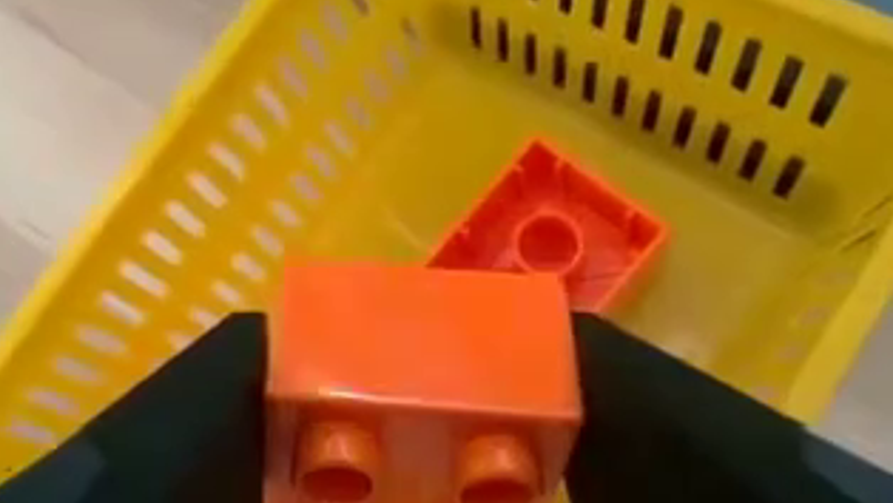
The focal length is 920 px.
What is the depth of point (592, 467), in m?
0.092
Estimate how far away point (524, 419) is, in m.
0.089
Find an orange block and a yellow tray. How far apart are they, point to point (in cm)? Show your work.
Orange block: at (422, 368), depth ≈ 9.0 cm
Yellow tray: at (479, 15), depth ≈ 19.5 cm
Difference in the image plane ≈ 6.1 cm
Depth difference = 19.5 − 9.0 = 10.5 cm
Distance = √(difference in the image plane² + depth difference²) = √(6.1² + 10.5²) = 12.1 cm
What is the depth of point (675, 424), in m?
0.077
